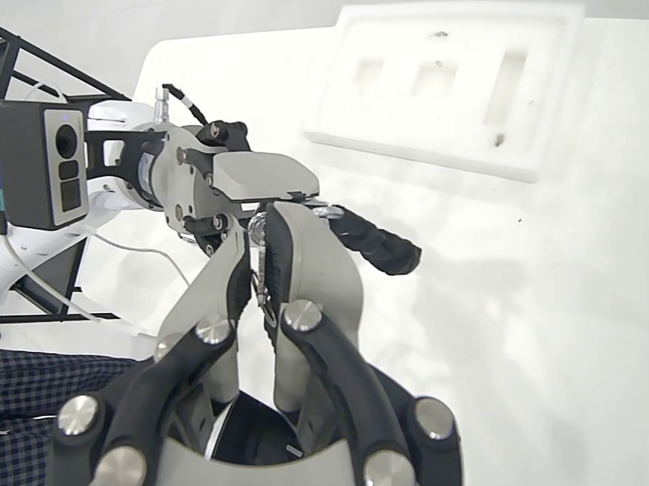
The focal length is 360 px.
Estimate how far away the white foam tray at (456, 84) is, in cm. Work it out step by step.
Real size ≈ 29.7 cm
Edge pixels: (334, 52), (562, 95)
Size in the image = √((562 - 334)² + (95 - 52)²) = 232 px
Distance = focal length × real size / size in the image = 360 × 29.7 / 232 = 46.1 cm
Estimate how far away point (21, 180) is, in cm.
18.9
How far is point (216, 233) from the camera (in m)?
0.23
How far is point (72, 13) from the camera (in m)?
2.21
